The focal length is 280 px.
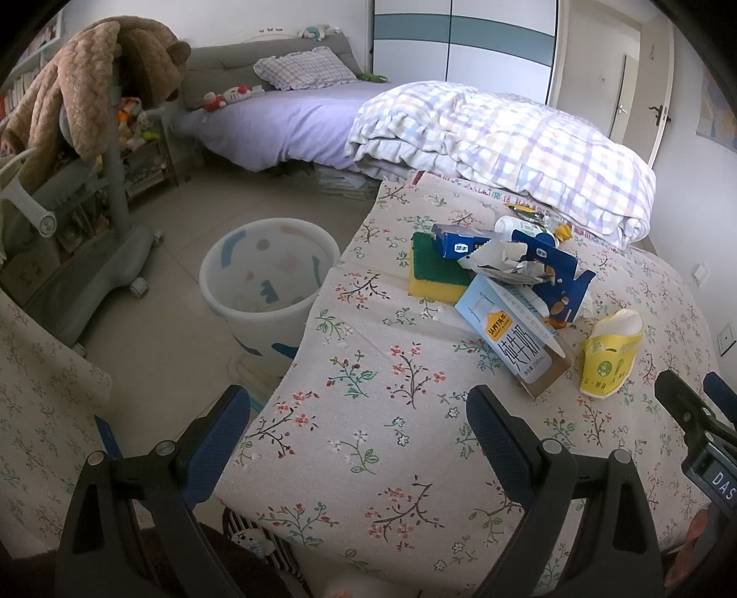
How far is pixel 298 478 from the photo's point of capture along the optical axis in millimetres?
173

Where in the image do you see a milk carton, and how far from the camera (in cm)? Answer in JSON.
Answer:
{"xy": [516, 341], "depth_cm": 21.7}

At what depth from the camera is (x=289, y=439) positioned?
19.1 cm

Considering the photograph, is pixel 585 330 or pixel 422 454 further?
pixel 585 330

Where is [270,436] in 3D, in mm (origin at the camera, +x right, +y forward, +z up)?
(-68, 192, -96)

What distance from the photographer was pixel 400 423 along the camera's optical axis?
20.6cm

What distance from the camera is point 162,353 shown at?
585 mm

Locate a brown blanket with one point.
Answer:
[92,92]

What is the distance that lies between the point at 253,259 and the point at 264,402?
0.23 metres

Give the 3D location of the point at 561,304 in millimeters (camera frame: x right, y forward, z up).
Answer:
(213, 244, 6)

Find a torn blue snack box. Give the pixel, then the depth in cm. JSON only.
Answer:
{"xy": [564, 268], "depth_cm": 23.4}

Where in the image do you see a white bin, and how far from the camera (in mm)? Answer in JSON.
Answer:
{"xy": [270, 285], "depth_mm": 486}

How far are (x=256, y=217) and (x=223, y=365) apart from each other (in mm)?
624

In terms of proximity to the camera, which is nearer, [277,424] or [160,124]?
[277,424]

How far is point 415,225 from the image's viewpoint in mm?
384

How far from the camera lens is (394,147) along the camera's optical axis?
543mm

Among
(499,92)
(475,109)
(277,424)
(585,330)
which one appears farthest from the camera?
(499,92)

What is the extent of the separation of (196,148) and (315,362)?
5.758 ft

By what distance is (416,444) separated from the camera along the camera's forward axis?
0.639 ft

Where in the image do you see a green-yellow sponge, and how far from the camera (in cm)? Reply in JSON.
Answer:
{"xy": [435, 272], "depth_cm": 27.3}

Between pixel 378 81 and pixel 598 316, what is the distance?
84.03 inches

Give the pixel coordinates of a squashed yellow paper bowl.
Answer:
(611,352)

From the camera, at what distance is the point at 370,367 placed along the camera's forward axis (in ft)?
0.78
